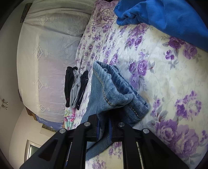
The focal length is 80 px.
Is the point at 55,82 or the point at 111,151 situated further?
the point at 55,82

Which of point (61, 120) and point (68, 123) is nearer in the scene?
point (68, 123)

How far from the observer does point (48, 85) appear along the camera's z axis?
872 mm

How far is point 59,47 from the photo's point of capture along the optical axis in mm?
621

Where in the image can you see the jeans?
(114,88)

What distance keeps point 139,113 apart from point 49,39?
91.3cm

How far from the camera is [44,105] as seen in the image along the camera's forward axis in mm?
1012

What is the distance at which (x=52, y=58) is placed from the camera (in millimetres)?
696

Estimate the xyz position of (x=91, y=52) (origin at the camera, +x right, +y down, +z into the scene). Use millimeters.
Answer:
(-102, -269, 554)

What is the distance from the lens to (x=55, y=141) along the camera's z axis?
49 mm

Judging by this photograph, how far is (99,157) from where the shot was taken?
12.2 centimetres

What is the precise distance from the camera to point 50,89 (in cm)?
91.2

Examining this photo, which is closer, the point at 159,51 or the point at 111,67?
the point at 159,51

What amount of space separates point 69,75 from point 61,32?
1.554ft

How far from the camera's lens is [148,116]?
2.57 inches

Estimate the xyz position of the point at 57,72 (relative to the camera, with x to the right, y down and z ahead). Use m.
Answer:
(-0.550, -0.191, 0.811)

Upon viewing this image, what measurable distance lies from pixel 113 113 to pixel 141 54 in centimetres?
8.4

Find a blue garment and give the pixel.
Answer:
[162,14]

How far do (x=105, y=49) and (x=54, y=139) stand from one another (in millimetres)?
326
